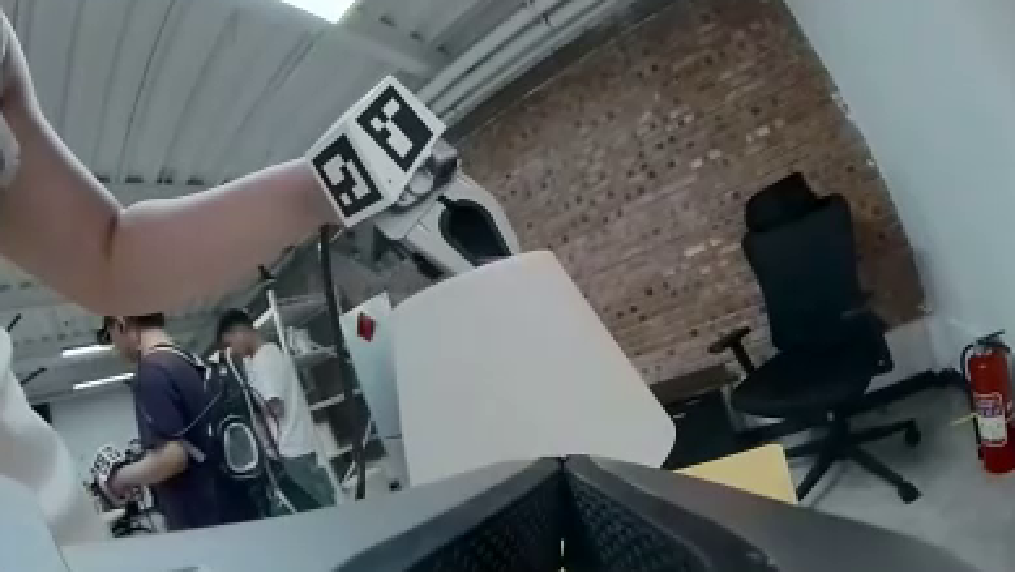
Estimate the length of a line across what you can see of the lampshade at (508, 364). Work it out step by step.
Actual span ≈ 15.9 cm
Opposite edges: (398, 374), (624, 355)
Apparent span = sqrt((624 - 398)^2 + (374 - 355)^2) = 227 px
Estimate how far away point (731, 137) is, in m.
1.894
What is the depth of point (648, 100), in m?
2.061
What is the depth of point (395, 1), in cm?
184.2
